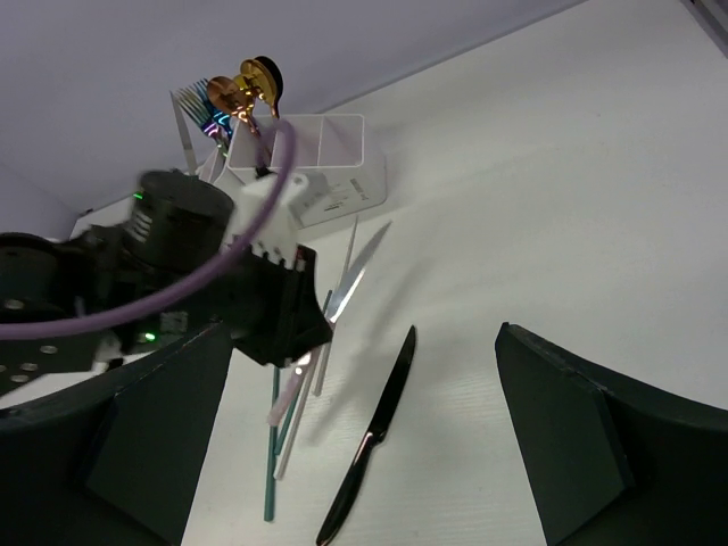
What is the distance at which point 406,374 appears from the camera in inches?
16.98

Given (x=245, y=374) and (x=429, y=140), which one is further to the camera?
(x=429, y=140)

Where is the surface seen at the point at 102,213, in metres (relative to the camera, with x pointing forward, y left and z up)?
(0.919, 0.532, 0.120)

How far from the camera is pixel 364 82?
71.8cm

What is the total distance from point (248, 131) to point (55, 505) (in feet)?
1.798

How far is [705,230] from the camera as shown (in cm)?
37.5

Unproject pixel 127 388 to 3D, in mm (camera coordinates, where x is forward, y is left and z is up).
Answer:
(88, 46, -23)

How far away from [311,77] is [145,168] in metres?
0.398

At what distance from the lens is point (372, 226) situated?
0.554m

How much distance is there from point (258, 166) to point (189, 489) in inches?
19.32

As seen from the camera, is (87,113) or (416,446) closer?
(416,446)

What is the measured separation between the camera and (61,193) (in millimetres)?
941

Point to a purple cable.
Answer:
[288,154]

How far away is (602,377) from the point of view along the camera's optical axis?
0.093 meters

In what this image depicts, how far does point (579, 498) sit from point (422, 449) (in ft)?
1.045

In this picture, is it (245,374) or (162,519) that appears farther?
(245,374)

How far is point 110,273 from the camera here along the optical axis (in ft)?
0.785

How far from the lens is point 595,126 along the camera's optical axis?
480mm
